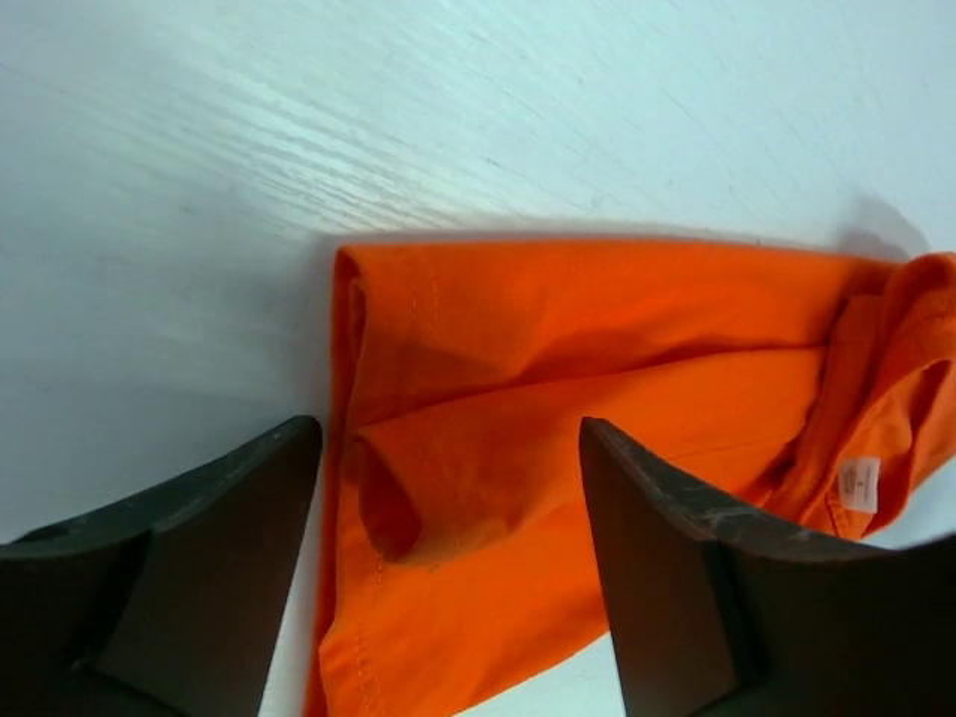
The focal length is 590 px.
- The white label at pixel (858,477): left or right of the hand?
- Hmm, right.
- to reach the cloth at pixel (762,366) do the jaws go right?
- Yes.
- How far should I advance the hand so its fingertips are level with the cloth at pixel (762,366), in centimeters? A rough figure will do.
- 6 centimeters along the approach axis.
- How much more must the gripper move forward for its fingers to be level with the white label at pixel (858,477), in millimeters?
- 50 millimeters or so.
